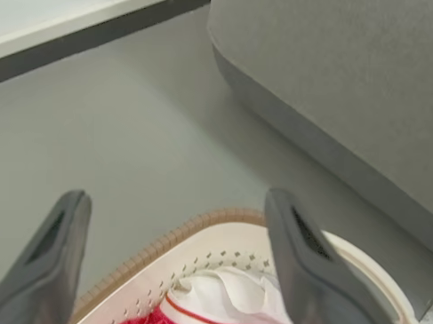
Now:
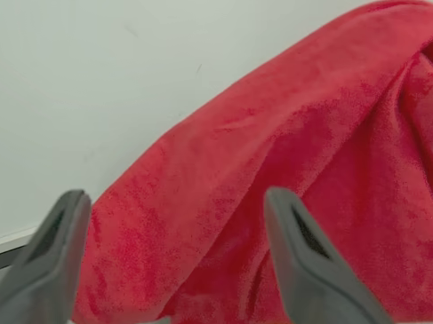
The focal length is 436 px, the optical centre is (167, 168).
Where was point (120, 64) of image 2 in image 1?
out of view
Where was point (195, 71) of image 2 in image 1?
out of view
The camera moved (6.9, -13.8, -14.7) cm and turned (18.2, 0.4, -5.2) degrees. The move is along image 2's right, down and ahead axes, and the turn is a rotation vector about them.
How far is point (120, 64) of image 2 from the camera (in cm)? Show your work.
In image 1: out of view, so can't triangulate
Depth ≈ 75.3 cm
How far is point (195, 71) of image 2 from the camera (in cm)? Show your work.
In image 1: out of view, so can't triangulate
Depth ≈ 86.2 cm
